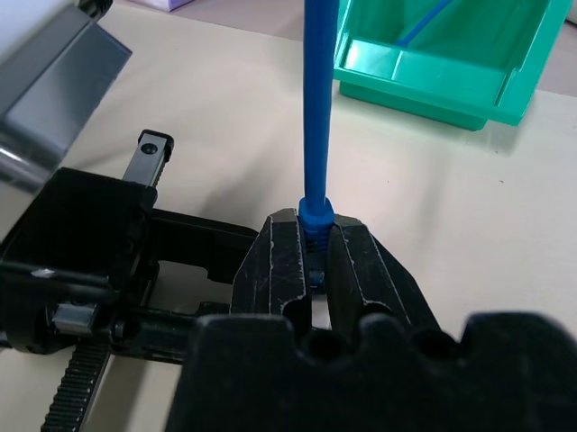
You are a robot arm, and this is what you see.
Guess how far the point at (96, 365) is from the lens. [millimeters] approximately 103 mm
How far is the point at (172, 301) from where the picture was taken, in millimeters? approximately 146 mm
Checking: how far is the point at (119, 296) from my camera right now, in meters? approximately 0.098 m
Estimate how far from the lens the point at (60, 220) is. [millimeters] approximately 100 mm
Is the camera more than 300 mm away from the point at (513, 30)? no
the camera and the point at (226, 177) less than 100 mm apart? no
